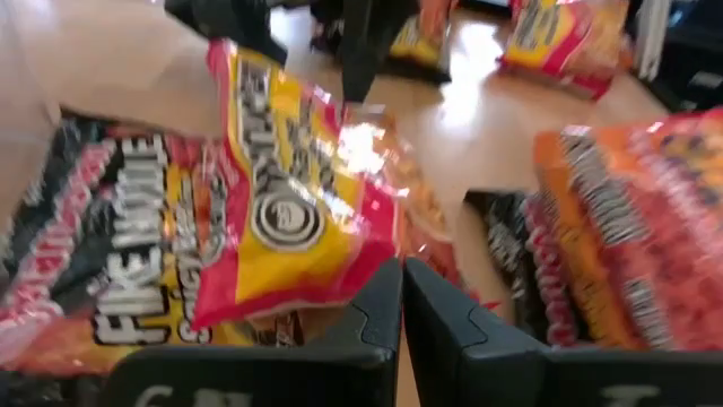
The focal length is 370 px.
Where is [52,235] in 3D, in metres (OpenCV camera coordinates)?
(-0.114, 0.010, 0.132)

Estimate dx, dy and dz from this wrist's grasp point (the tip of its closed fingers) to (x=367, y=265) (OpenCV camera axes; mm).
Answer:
(-9, 0, 12)

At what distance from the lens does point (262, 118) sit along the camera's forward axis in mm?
143

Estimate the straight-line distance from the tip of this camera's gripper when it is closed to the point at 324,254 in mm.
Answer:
23

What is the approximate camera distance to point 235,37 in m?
0.217

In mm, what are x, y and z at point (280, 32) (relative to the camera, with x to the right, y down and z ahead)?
(-80, -166, 345)

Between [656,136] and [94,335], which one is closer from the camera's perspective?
[94,335]

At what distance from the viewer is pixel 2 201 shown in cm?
16.6

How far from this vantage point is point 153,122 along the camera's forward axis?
0.226 meters

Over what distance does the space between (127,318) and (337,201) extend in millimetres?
74

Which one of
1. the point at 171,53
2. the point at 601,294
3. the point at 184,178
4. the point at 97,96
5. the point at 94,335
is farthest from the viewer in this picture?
the point at 171,53

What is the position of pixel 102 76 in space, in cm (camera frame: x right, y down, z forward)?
(-18.0, -9.0, 24.8)

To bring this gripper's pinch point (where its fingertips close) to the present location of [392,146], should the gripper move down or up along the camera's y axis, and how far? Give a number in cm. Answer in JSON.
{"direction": "up", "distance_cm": 5.0}

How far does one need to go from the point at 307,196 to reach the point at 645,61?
1.662 feet

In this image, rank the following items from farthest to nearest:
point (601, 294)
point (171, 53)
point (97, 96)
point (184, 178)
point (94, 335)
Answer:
point (171, 53)
point (97, 96)
point (184, 178)
point (601, 294)
point (94, 335)

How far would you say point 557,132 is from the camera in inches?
7.08

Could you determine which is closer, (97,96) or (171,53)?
(97,96)

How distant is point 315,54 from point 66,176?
22.7 centimetres

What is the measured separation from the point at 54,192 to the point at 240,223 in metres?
0.094

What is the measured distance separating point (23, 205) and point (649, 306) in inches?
9.24

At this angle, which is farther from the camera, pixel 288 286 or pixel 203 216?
pixel 203 216

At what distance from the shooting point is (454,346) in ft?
0.197

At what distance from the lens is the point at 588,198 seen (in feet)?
0.492

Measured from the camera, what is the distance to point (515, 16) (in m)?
0.403

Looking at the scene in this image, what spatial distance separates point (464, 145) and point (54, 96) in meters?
0.272

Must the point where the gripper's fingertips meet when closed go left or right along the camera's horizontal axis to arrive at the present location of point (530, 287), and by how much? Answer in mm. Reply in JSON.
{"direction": "right", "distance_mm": 65}

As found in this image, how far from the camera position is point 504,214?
0.196 m
